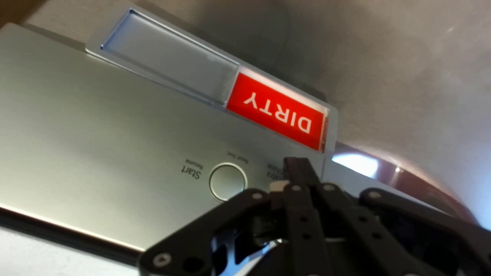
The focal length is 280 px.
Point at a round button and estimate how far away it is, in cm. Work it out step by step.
Location: (227, 178)
Opposite edges: (210, 189), (242, 170)
Size in pixels = √((242 − 210)² + (189 − 170)²) = 37 px
True size ≈ 2.2 cm
Depth = focal length × true size ÷ size in pixels = 280 × 2.2 ÷ 37 = 16.6 cm
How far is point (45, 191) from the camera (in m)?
0.14
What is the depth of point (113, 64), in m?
0.17
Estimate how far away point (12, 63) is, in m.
0.15
